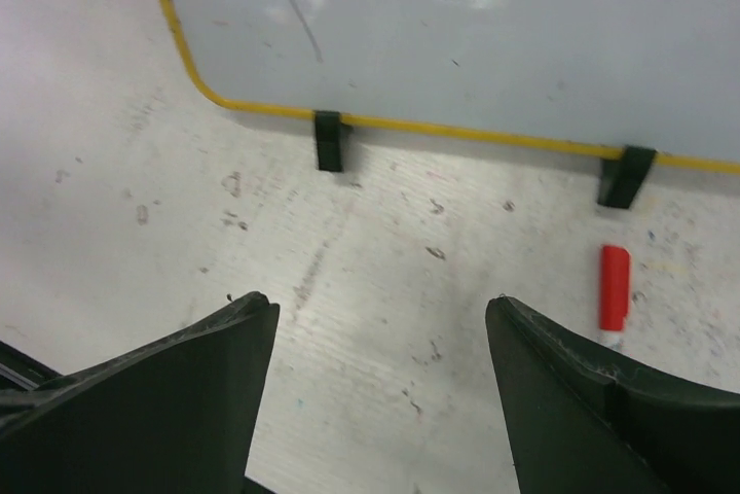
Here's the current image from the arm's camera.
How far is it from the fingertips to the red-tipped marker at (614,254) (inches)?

I estimate 5.2 inches.

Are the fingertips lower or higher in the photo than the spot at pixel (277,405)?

In the photo, the fingertips appear higher than the spot at pixel (277,405).

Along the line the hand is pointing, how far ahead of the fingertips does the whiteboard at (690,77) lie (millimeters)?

76 millimeters along the approach axis.

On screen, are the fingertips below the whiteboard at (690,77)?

Yes.

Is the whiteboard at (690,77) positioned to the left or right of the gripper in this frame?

Right!

